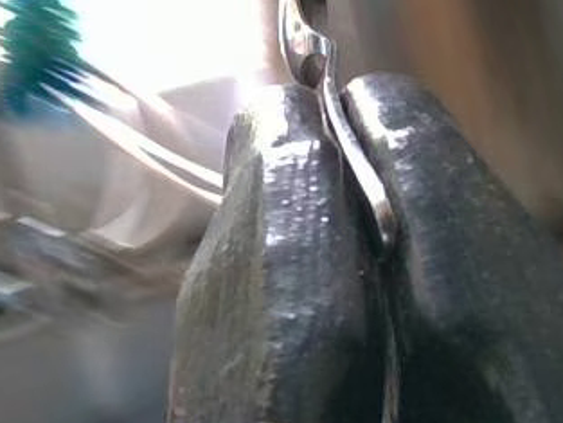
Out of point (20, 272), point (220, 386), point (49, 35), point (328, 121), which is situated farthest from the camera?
point (20, 272)

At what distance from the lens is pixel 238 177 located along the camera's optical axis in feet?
0.223

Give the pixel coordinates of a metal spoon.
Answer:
(308, 42)

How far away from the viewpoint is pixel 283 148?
0.070 m

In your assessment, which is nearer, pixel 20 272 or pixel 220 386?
pixel 220 386

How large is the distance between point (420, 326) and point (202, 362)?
1.8cm

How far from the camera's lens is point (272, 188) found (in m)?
0.065

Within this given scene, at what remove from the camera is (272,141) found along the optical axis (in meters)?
0.071

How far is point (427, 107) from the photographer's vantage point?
0.257ft

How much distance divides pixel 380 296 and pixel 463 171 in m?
0.015

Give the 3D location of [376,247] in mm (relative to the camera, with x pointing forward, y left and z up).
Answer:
(67, -9, -3)

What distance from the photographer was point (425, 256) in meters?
0.062

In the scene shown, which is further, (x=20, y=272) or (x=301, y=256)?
(x=20, y=272)

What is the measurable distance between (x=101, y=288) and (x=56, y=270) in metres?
0.036

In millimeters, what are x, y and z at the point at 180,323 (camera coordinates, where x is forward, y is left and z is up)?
(63, 9, -10)

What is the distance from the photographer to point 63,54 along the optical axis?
415 mm

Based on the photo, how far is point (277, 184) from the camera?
65mm
